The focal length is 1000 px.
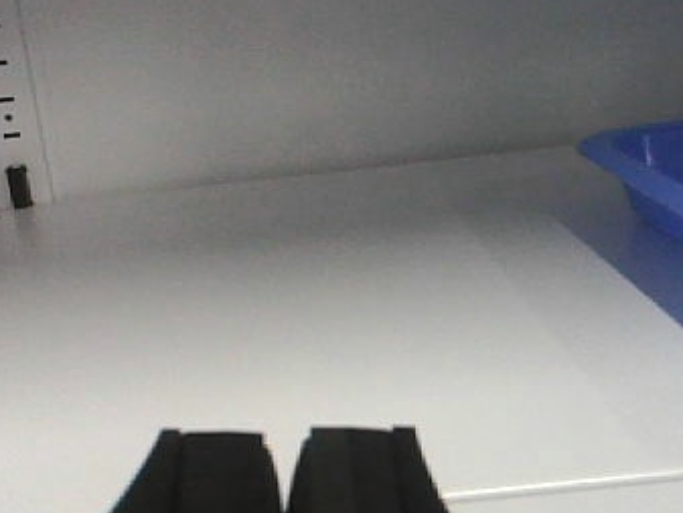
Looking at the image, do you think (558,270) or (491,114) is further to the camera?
(491,114)

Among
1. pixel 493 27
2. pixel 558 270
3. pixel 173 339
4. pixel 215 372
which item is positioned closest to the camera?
pixel 215 372

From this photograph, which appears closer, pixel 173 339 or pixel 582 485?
pixel 582 485

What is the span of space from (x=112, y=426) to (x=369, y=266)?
0.469 ft

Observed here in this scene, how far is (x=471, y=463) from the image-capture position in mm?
241

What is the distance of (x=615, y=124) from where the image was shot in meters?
0.568

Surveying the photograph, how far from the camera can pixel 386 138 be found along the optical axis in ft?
1.834

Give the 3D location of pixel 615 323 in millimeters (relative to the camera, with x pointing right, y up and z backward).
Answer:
(83, -20, -312)

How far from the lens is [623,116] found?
1.859 ft

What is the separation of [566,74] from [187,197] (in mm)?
218

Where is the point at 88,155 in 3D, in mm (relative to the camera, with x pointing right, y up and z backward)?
(-138, 56, -541)

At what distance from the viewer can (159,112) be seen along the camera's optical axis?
1.774 feet

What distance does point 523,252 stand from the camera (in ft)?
1.269

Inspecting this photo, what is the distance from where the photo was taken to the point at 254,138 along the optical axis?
1.807 ft

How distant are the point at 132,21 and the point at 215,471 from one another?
0.457m

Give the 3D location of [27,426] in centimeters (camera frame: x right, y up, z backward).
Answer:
(-8.8, -4.8, -27.8)

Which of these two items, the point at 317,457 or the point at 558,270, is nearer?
the point at 317,457

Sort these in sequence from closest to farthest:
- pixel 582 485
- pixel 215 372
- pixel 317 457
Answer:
pixel 317 457
pixel 582 485
pixel 215 372

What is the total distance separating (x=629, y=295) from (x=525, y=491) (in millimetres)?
123

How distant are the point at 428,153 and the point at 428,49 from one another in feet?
0.187

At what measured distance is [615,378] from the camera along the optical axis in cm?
27.8

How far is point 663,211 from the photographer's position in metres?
0.369

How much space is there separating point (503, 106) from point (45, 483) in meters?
0.379
